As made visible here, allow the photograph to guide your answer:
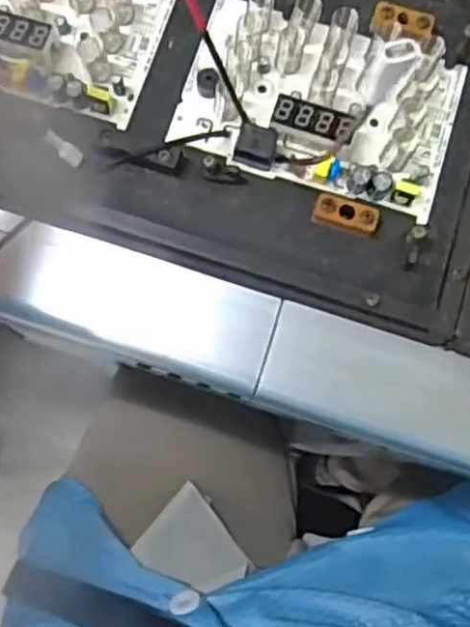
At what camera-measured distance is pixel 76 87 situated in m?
0.340

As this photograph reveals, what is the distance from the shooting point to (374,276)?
0.340 m

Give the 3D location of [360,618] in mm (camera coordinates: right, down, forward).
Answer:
(81, 198, 469)

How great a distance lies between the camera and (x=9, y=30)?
33.9 cm

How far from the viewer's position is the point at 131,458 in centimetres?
60.1

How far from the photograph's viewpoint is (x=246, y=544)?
571 mm

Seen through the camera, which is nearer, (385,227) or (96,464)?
(385,227)

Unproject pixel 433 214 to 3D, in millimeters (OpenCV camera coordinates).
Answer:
(98, -49, 349)

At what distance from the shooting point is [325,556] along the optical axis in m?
0.497

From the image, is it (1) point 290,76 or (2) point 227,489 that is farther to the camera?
(2) point 227,489

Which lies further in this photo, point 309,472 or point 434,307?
point 309,472

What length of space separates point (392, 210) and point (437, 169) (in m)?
0.032

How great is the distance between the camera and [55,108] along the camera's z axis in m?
0.348

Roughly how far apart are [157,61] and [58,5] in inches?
2.40

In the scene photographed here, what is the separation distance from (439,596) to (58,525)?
276 millimetres

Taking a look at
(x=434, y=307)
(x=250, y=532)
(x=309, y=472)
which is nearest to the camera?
(x=434, y=307)

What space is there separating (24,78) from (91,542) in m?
0.310

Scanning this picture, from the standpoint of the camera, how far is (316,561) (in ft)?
1.617

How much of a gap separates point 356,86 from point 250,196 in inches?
3.14

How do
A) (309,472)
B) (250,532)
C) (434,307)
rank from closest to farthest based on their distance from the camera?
(434,307) < (250,532) < (309,472)

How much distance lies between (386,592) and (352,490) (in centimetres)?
41.4

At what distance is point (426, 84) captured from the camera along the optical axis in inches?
13.46

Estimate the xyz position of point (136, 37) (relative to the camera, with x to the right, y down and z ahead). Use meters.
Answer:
(-0.052, -0.145, 0.359)
